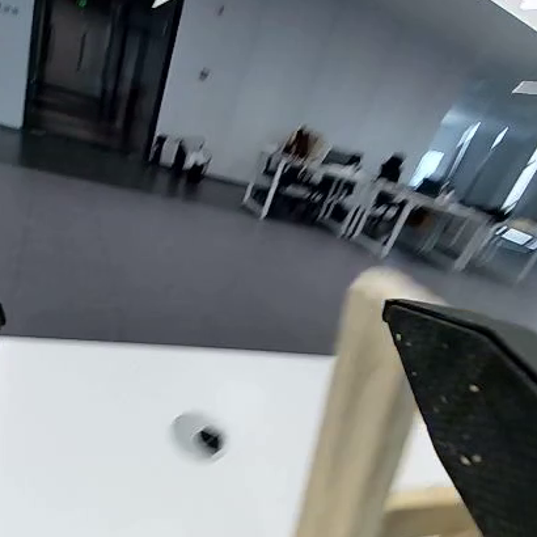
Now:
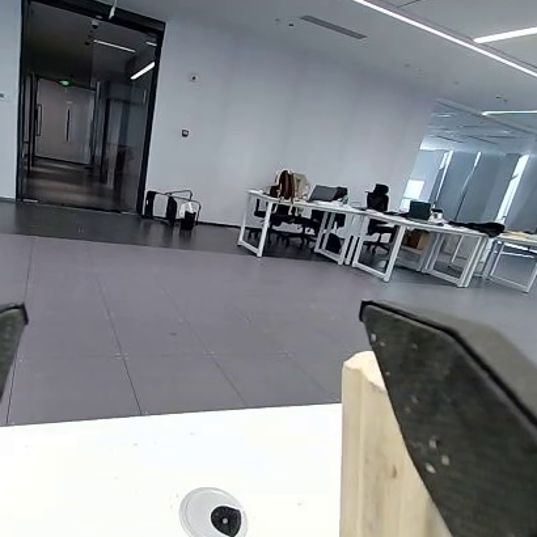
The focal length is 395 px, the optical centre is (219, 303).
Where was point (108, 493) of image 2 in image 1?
[110, 405]
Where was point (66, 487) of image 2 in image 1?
[74, 397]
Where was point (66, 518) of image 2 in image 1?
[74, 420]
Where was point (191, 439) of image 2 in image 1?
[187, 371]
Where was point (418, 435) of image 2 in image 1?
on the gripper
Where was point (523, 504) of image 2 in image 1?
on the gripper
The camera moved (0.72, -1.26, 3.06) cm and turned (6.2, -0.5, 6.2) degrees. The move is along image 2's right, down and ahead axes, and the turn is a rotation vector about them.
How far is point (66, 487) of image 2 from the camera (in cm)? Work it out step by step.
Same point in image 1: (74, 397)
Lens distortion: small
Corrected for the turn = (74, 397) rotated by (-6.2, 0.5, -6.2) degrees = (87, 459)
Disparity in y = 459 - 487 = -28 px
Pixels from centre = 459 - 303 = 156 px
Depth = (focal length * move down - pixels from centre * move ahead) / disparity = (395 * (-1.26) - 156 * 3.06) / (-28) = (-497.7 - 477.36) / (-28) = -975.06 / (-28) = 34.8 cm
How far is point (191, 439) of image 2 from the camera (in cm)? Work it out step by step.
Same point in image 1: (187, 371)
Lens distortion: small
Corrected for the turn = (187, 371) rotated by (-6.2, 0.5, -6.2) degrees = (200, 419)
Disparity in y = 419 - 439 = -20 px
Pixels from centre = 419 - 303 = 116 px
Depth = (focal length * move down - pixels from centre * move ahead) / disparity = (395 * (-1.26) - 116 * 3.06) / (-20) = (-497.7 - 354.96) / (-20) = -852.66 / (-20) = 42.6 cm
